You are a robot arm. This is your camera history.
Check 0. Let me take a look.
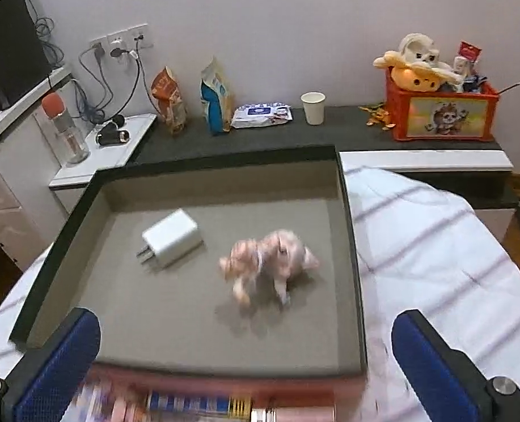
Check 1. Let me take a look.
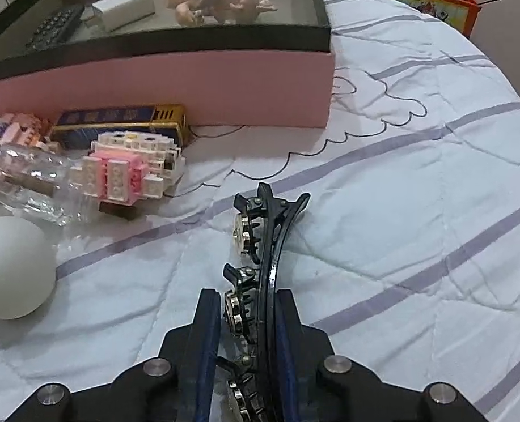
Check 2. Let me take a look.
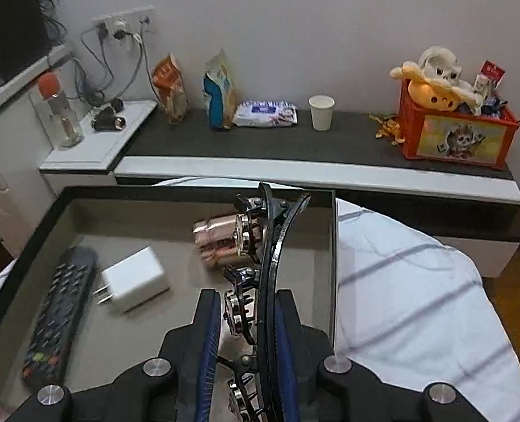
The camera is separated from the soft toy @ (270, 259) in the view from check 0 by 0.271 m.
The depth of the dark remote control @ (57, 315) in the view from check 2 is 0.266 m.
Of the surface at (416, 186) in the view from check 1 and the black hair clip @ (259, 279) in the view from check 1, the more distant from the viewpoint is the surface at (416, 186) in the view from check 1.
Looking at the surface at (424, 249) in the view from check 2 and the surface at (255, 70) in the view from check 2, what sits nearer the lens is the surface at (424, 249) in the view from check 2.
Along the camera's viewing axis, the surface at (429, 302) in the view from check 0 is 0.261 m out.
